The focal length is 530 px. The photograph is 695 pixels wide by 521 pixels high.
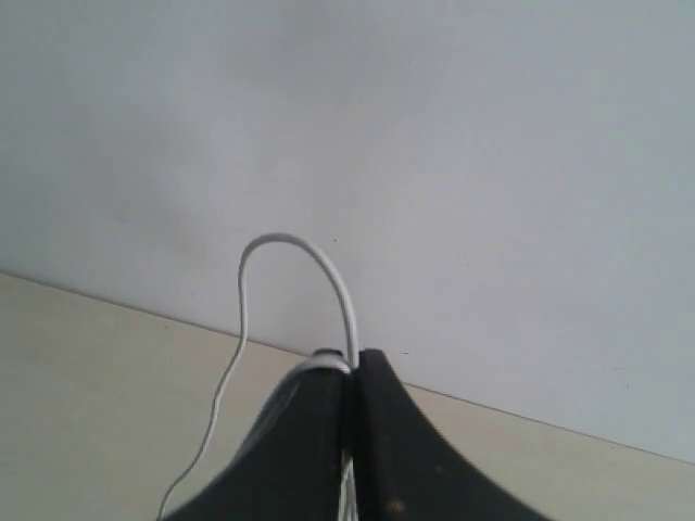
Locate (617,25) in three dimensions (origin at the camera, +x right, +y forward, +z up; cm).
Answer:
(17.9, 35.6, 14.1)

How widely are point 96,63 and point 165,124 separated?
0.259 ft

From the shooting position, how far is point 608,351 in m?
0.49

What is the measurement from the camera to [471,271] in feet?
1.58

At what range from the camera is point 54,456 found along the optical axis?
0.49 meters

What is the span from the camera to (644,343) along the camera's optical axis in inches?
18.52

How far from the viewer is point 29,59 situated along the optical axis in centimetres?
50.6

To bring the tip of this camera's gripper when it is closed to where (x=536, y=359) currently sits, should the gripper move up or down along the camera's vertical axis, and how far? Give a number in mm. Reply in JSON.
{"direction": "down", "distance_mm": 84}

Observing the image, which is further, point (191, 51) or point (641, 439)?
point (641, 439)

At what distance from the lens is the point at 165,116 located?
1.625 ft

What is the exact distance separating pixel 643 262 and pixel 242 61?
364mm

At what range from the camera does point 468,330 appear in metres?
0.52

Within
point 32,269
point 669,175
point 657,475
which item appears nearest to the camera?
point 669,175

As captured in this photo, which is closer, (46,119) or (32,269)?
(46,119)

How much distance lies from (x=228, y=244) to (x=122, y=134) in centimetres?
14.7

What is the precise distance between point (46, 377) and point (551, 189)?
527mm

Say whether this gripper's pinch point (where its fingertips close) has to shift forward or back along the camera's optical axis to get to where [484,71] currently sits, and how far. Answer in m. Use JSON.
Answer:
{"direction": "forward", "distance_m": 0.273}

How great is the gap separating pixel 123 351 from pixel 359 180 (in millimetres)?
342

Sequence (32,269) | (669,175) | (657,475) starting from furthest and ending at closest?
(32,269) > (657,475) > (669,175)

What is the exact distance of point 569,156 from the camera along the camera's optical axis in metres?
0.41

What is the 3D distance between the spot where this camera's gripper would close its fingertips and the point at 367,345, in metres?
0.46

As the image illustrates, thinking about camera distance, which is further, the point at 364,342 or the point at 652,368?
the point at 364,342

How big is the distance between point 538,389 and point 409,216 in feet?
0.74

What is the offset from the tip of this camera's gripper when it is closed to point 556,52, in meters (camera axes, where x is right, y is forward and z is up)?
(0.147, 0.254, 0.162)

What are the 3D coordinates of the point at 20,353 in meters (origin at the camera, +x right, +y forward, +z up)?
(-0.353, 0.585, -0.123)

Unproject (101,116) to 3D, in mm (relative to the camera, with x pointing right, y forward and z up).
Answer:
(-234, 517, 118)

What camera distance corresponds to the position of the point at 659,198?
40.6 cm
